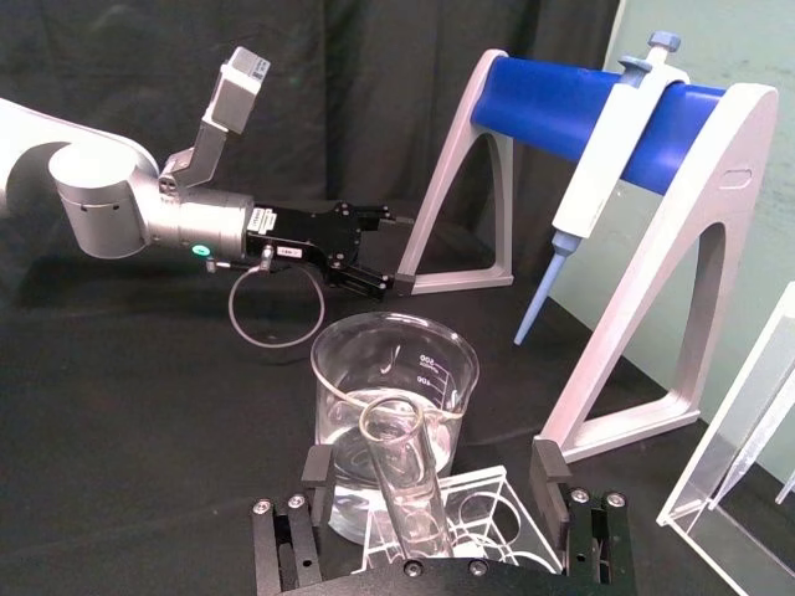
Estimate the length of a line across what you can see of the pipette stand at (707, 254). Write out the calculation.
Actual size ≈ 25.3 cm
Edges: (606, 450), (773, 128)
Size in the image = √((773 − 606)² + (450 − 128)²) = 363 px
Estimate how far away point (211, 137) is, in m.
0.344
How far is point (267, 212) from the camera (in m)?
0.431
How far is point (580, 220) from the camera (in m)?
0.345
